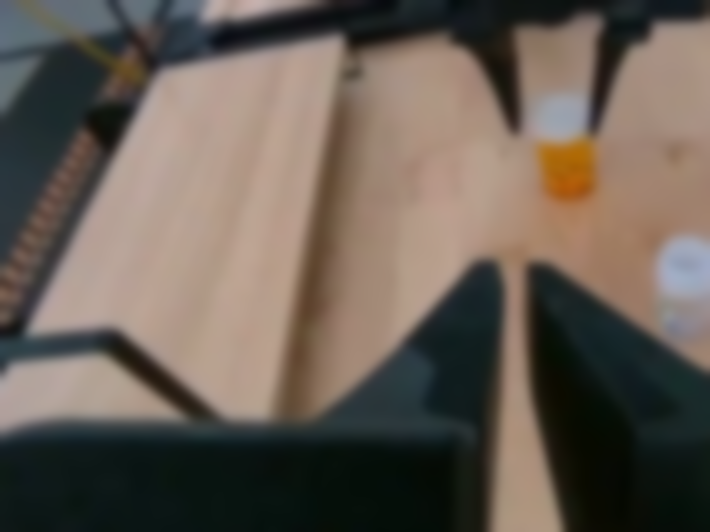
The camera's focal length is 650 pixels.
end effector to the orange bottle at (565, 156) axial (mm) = 324
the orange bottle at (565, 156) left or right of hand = right
